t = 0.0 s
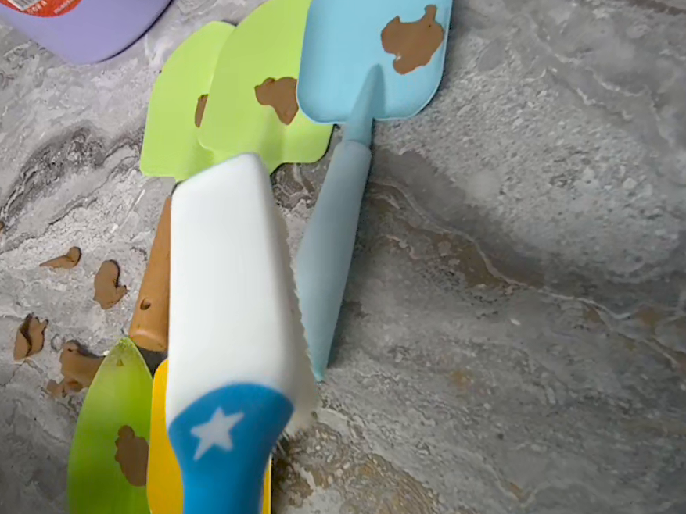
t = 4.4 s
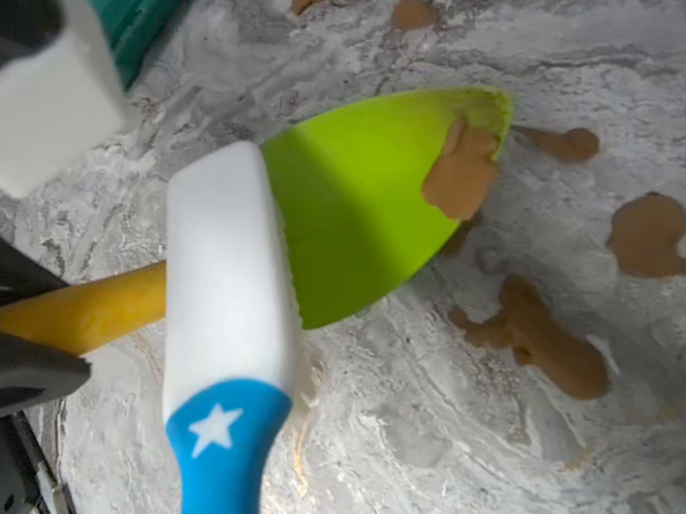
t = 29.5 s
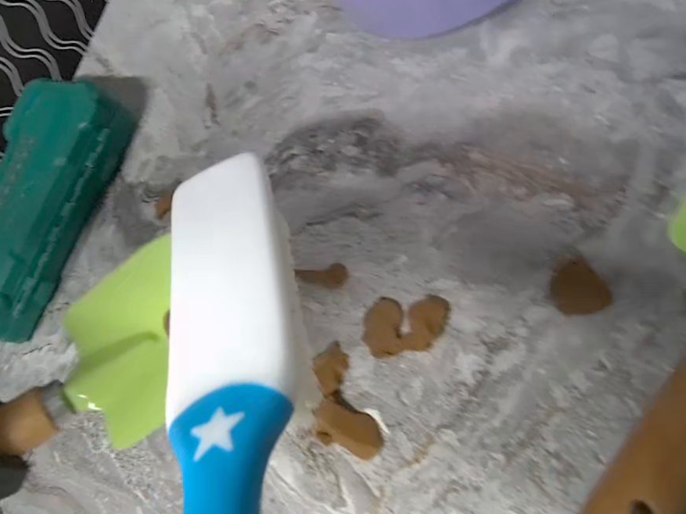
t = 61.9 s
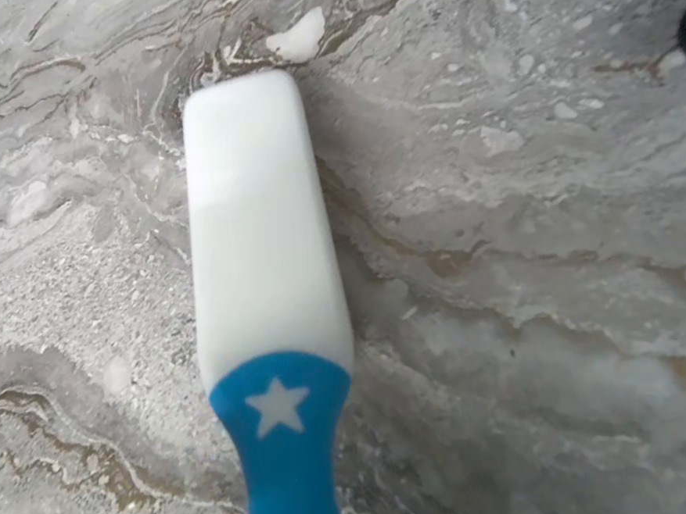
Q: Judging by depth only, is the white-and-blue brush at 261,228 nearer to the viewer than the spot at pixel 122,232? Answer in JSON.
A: {"value": true}
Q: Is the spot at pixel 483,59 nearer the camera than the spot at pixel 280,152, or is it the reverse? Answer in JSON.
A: {"value": "spot at pixel 280,152"}
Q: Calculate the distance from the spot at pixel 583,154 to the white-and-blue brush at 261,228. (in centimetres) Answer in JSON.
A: {"value_cm": 8.3}
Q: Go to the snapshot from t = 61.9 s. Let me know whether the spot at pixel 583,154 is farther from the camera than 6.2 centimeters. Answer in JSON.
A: {"value": true}
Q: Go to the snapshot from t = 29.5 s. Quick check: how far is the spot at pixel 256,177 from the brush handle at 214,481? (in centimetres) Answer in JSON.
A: {"value_cm": 9.3}
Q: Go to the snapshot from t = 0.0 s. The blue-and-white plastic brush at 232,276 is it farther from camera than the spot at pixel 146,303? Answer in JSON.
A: {"value": false}
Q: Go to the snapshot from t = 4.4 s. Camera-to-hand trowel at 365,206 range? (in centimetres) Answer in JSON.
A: {"value_cm": 17.3}
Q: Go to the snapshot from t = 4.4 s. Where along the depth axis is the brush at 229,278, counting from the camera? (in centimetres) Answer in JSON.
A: {"value_cm": 13.4}
